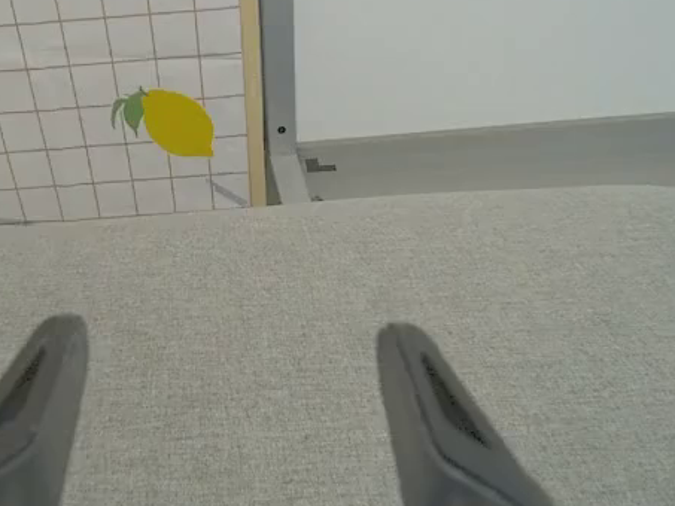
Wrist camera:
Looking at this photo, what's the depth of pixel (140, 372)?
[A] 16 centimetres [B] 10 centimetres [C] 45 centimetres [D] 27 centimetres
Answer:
[D] 27 centimetres
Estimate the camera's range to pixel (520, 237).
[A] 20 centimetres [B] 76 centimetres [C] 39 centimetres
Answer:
[C] 39 centimetres
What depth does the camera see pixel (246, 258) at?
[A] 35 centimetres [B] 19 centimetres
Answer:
[A] 35 centimetres
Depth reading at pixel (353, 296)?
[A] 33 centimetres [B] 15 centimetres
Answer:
[A] 33 centimetres
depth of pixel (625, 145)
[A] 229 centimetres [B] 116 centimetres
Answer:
[B] 116 centimetres
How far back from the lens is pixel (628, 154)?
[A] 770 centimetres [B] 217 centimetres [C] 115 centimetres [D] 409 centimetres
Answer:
[C] 115 centimetres
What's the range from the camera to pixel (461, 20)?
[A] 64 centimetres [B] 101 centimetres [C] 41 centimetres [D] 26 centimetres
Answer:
[B] 101 centimetres
